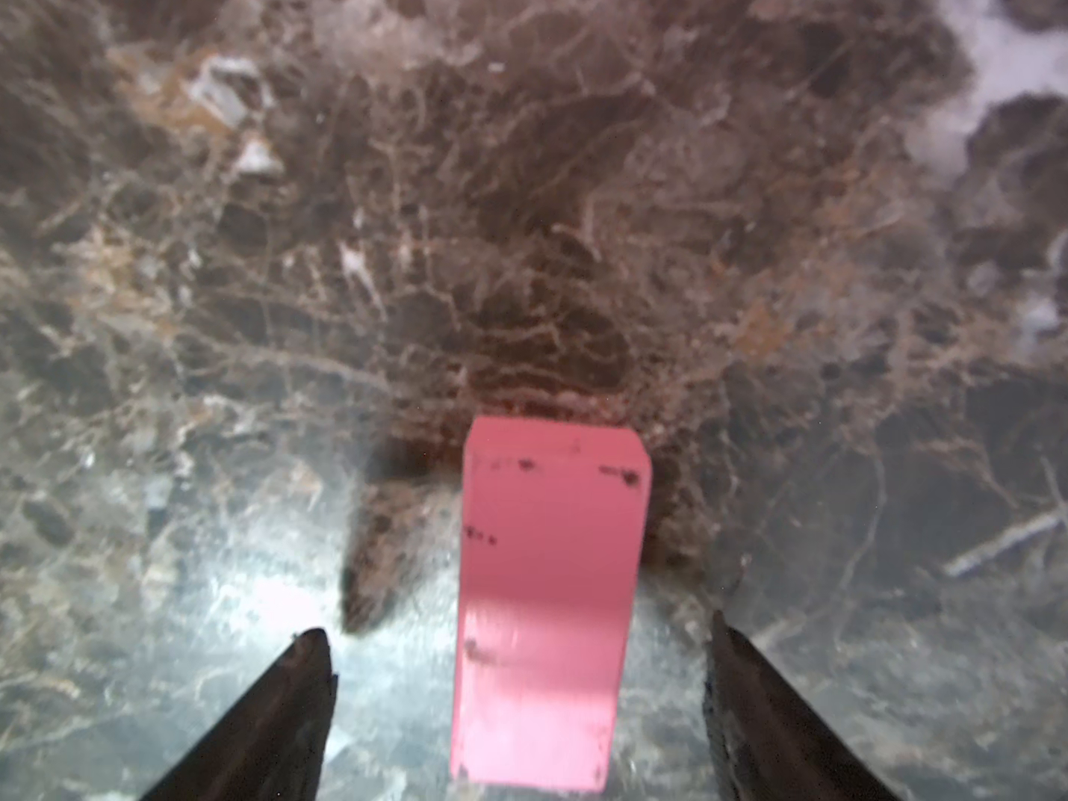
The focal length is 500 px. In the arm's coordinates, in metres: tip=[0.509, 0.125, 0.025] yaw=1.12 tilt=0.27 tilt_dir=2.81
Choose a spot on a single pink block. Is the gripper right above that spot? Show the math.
Single pink block: pixel (549, 586)
Where the gripper would land: (518, 652)
Offset right in the image ≈ 0.005 m
Offset up in the image ≈ 0.019 m
Image right, in the arm's axes = (cos(yaw), sin(yaw)) = (cos(1.12), sin(1.12)) = (0.436, 0.900)
Image up, in the arm's axes = (-sin(yaw), cos(yaw)) = (-0.900, 0.436)
Move = offset right × image right + offset up × image up = 0.005 × (0.436, 0.900) + 0.019 × (-0.900, 0.436) = (-0.015, 0.013) m
New position = tip + move = (0.509, 0.125) + (-0.015, 0.013) = (0.494, 0.138) m
Length of the move = √((-0.015)² + 0.013²) = 0.01985 m
Lined up (within 0.02 m)? 0.01985 < 0.02, so yes
